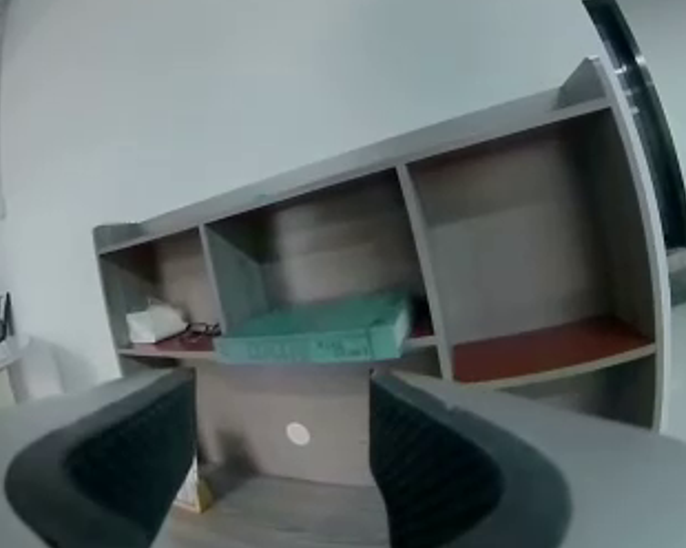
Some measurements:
From the camera, how far is the spot at column 109, row 93? Answer in a sentence.
Answer: I'd estimate 653 millimeters.
What depth would a depth sensor at the camera report for the spot at column 352, row 116? Tell me briefly.
Answer: Looks like 500 millimeters.
Of the two, the spot at column 7, row 56 and the spot at column 406, row 244, which one is farther back? Tell me briefly.
Answer: Probably the spot at column 7, row 56.
Estimate depth: the spot at column 113, row 153. Tell me briefly.
Answer: 676 millimeters from the camera.
Which sits further from the lens, the spot at column 290, row 416 or the spot at column 448, row 361? Answer in a sentence.
Answer: The spot at column 290, row 416 lies farther out.
From the spot at column 352, row 116, how far is the spot at column 406, row 244? Tell me briefly.
Answer: 222 millimeters or so.
